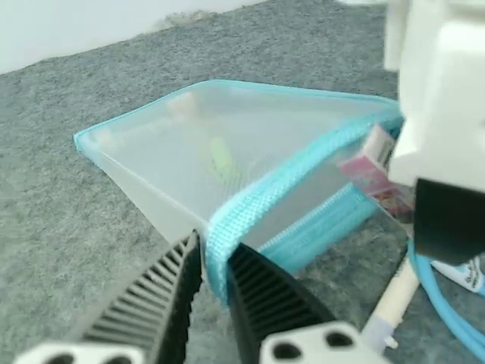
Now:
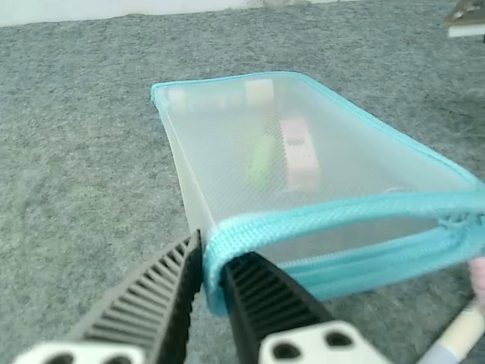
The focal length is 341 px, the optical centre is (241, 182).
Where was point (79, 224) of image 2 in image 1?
[17, 283]
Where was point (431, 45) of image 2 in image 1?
[334, 30]
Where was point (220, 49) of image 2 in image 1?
[137, 76]
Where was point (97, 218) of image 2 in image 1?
[34, 272]
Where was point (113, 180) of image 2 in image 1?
[46, 231]
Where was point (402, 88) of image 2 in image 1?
[312, 77]
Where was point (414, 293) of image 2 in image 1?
[347, 271]
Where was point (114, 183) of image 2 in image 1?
[48, 233]
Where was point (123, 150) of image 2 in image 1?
[52, 198]
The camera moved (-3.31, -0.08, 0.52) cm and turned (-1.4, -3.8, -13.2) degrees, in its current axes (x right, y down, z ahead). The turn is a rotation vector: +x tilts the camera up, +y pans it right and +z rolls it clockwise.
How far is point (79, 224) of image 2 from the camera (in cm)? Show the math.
In image 1: (17, 283)
Lens distortion: small
Without the rotation = (17, 283) rotated by (1.4, 3.8, 13.2) degrees = (34, 221)
Shift in x = 34 − 79 = -45 px
Pixels from centre = 34 − 241 = -207 px
Depth = (focal length × move right − pixels from centre × move ahead) ÷ shift = (341 × (-3.31) − (-207) × 0.52) ÷ (-45) = (-1128.71 − (-107.64)) ÷ (-45) = -1021.07 ÷ (-45) = 22.7 cm
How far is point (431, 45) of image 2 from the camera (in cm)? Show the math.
In image 1: (334, 30)
Lens distortion: small
Without the rotation = (334, 30) rotated by (1.4, 3.8, 13.2) degrees = (394, 45)
Shift in x = 394 − 431 = -37 px
Pixels from centre = 394 − 241 = 153 px
Depth = (focal length × move right − pixels from centre × move ahead) ÷ shift = (341 × (-3.31) − 153 × 0.52) ÷ (-37) = (-1128.71 − 79.56) ÷ (-37) = -1208.27 ÷ (-37) = 32.7 cm
